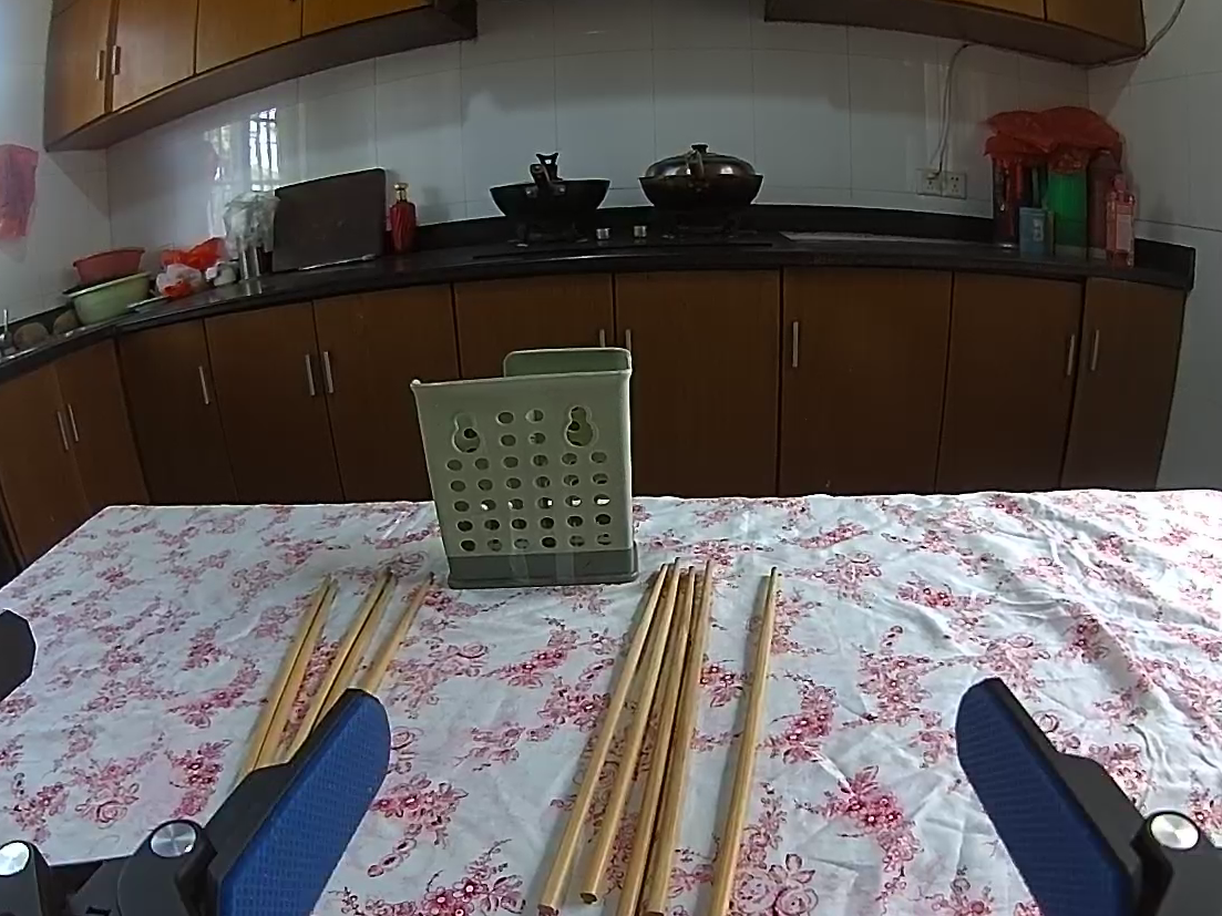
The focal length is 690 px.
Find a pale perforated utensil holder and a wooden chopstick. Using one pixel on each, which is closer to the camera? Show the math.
Pale perforated utensil holder: pixel (531, 452), depth ≈ 40.0 cm
Wooden chopstick: pixel (550, 902), depth ≈ 21.9 cm
Comparison: 21.9 < 40.0
Closer: wooden chopstick
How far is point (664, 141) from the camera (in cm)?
182.1
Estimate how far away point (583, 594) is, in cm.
43.1
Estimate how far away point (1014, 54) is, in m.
1.662
